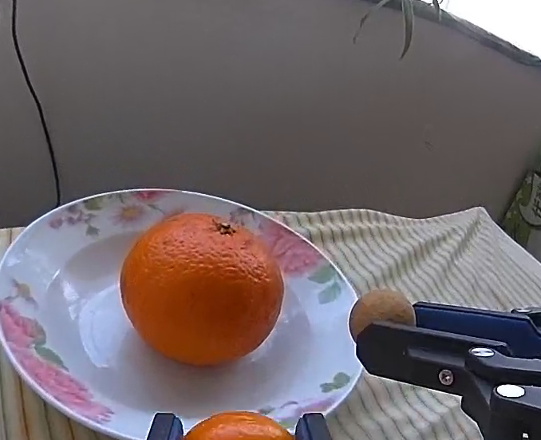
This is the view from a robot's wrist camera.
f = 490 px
Input: how much further back is the spot at (x=513, y=117) compared to the spot at (x=422, y=285)
Answer in a sentence.
Output: The distance from the camera to the spot at (x=513, y=117) exceeds that to the spot at (x=422, y=285) by 369 millimetres.
Input: Is the spot at (x=401, y=287) nearer the camera than the spot at (x=269, y=339) is?
Output: No
Input: What distance is there between the spot at (x=408, y=370) and the spot at (x=422, y=285)? Answer in a sentence.
Output: Measured point to point, the spot at (x=408, y=370) and the spot at (x=422, y=285) are 202 millimetres apart.
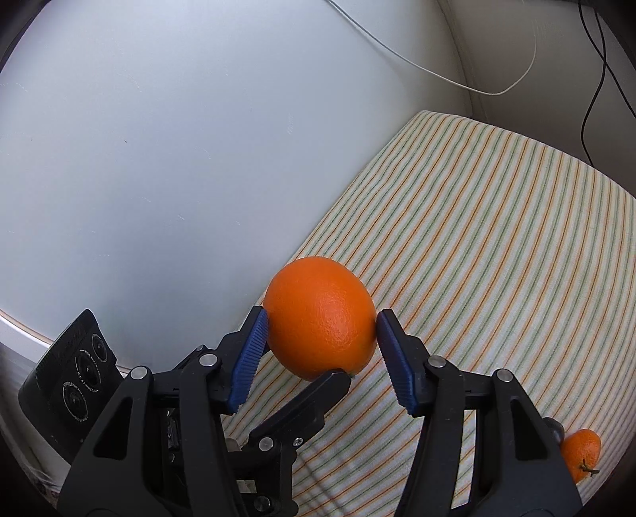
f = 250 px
Input: how much further back is the spot at (x=431, y=77) compared to the spot at (x=265, y=153)
Answer in a sentence.
Output: The distance from the camera to the spot at (x=431, y=77) exceeds that to the spot at (x=265, y=153) by 50 millimetres.
Input: Is the spot at (x=476, y=103) nearer the camera than the spot at (x=448, y=72) is?
Output: No
Input: What distance is there between the spot at (x=431, y=77) and the spot at (x=498, y=94)? Answer in a sentence.
Output: Measured point to point, the spot at (x=431, y=77) and the spot at (x=498, y=94) are 129 millimetres apart.
